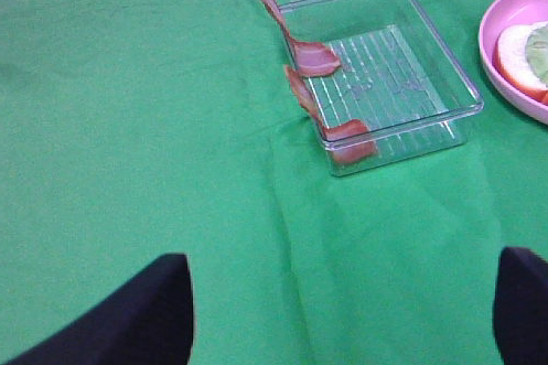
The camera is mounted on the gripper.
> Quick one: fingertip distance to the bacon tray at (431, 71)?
0.416 m
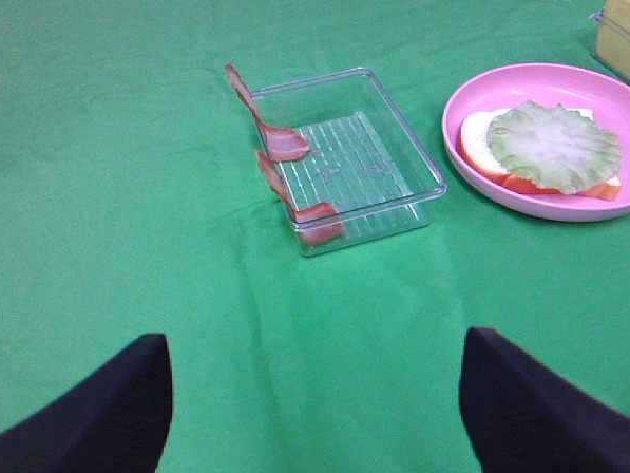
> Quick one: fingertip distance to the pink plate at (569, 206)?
0.380 m
